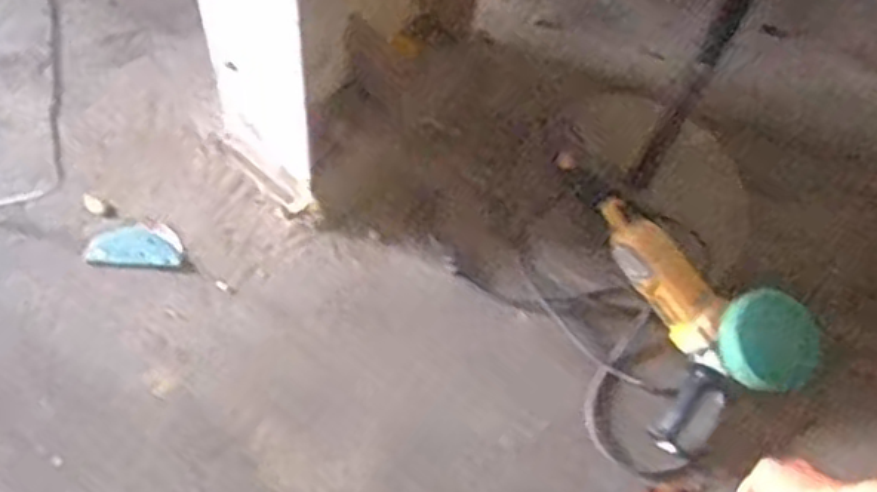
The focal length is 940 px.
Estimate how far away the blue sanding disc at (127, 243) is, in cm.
152.3
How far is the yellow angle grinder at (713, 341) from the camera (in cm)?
145.7
